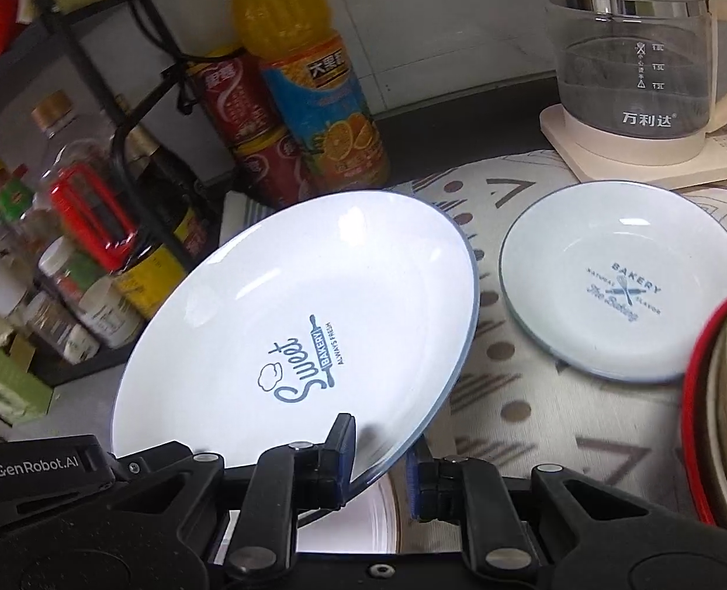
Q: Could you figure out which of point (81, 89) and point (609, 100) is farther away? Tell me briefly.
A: My answer is point (81, 89).
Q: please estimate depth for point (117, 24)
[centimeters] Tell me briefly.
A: 32.8 cm from the camera.
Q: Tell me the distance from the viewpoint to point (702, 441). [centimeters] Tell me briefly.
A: 11.6 cm, roughly.
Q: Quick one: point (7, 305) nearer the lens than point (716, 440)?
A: No
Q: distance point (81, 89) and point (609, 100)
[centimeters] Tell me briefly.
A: Somewhere around 51.9 cm.
